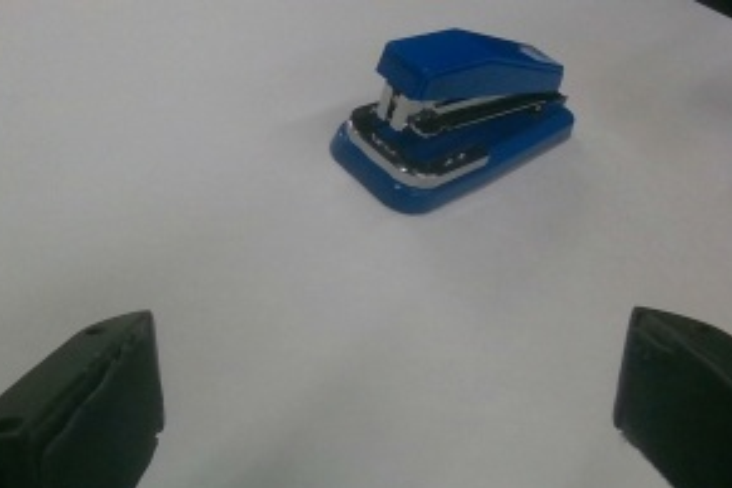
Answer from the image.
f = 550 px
[request] Estimate the physical length of the stapler seen at <469, 114> from the picture. Tell me briefly.
[reply] It's 107 millimetres long.
[request] Set the gripper width for the stapler seen at <469, 114>: how wide is it? Tell me briefly.
[reply] Close to 69 millimetres.
[request] Find the depth of the stapler seen at <469, 114>. Tell me briefly.
[reply] It's 239 millimetres away.
